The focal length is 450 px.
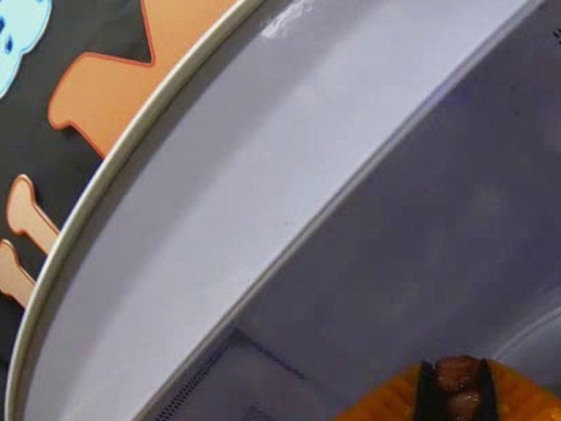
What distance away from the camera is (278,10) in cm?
5.5

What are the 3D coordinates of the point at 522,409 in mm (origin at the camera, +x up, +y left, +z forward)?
(-62, -56, 90)

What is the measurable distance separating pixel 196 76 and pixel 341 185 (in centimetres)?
2.9

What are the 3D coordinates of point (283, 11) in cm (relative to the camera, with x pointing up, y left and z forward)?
(3.0, 0.1, 5.5)

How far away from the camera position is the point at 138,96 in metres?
0.568

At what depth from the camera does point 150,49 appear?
55.4 centimetres

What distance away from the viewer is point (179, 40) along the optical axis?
21.24 inches

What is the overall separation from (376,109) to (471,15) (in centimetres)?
1.8

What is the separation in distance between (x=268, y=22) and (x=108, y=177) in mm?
37

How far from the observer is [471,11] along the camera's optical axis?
0.044 meters

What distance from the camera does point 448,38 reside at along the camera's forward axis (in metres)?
0.046

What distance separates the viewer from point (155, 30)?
54.8cm

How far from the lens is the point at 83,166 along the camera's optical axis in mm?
620

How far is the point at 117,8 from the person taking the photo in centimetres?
56.7

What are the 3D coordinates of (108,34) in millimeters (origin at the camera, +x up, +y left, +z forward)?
(274, 285, 576)
